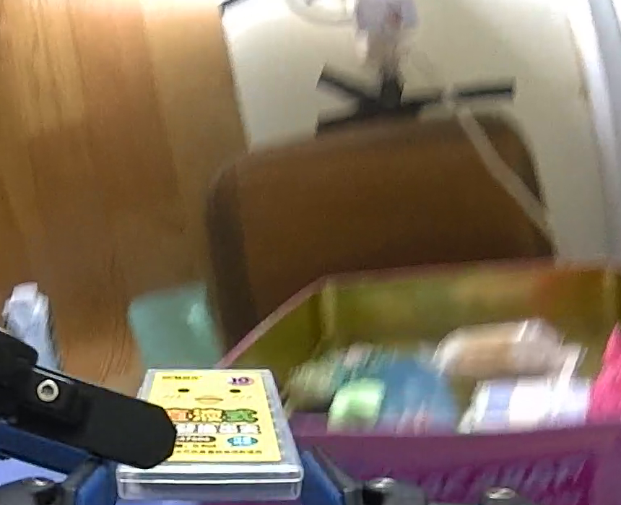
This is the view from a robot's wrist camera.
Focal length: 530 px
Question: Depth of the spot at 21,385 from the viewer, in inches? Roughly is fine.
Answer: About 4 in from the camera.

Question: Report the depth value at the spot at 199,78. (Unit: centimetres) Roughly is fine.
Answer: It's roughly 56 cm from the lens.

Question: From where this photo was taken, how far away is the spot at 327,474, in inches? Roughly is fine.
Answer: About 4 in from the camera.

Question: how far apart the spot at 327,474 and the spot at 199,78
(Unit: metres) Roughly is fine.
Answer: Just about 0.52 m.

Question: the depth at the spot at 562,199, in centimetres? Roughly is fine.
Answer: Roughly 56 cm from the viewpoint.

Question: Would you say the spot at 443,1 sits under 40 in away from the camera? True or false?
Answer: True

